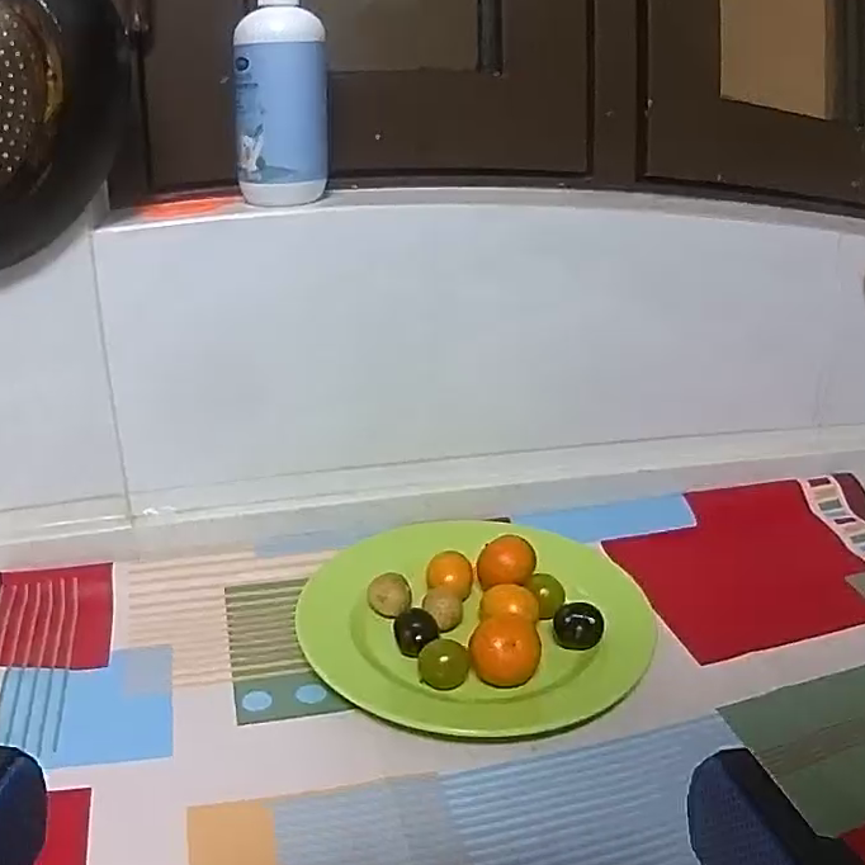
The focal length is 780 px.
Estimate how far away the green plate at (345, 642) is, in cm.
47.6
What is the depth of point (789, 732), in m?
0.39
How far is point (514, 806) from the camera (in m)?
0.36
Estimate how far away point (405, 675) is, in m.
0.44
